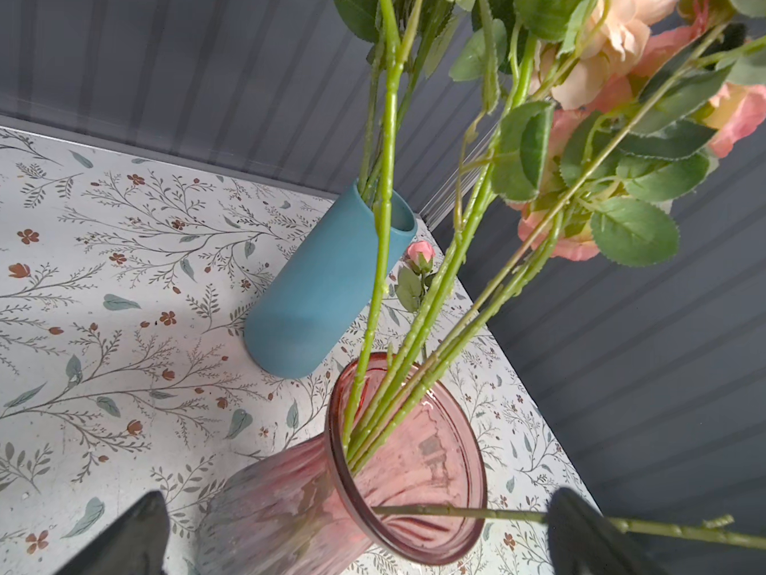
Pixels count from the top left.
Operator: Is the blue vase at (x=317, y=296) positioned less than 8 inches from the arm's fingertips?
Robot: no
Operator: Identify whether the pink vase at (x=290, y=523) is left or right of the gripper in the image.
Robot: The answer is left.
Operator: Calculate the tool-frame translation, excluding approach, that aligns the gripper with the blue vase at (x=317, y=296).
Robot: You'd move 3.7 centimetres to the left and 7.9 centimetres down.
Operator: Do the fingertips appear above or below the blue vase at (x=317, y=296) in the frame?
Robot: The fingertips appear below the blue vase at (x=317, y=296) in the frame.
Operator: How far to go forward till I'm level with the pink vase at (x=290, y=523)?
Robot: Around 8.1 centimetres to go.
